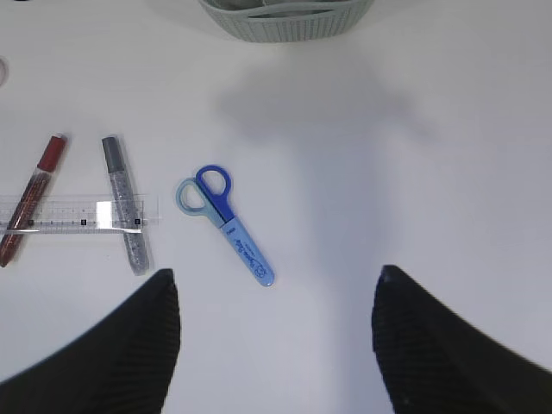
Before approaching the pen holder located at column 291, row 21, how far must I move horizontally and vertically to be lined up? Use a full sentence.

Getting the TCP in line with the pen holder located at column 291, row 21 takes 1.9 cm right and 5.7 cm up.

Distance of the scissors from the gripper fingertips? Use a full sentence.

From the end effector fingertips to the scissors it is 27.3 cm.

Need depth of the pen holder located at column 291, row 21 from the camera. Use a full sentence.

The pen holder located at column 291, row 21 appears at a camera distance of 32.2 cm.

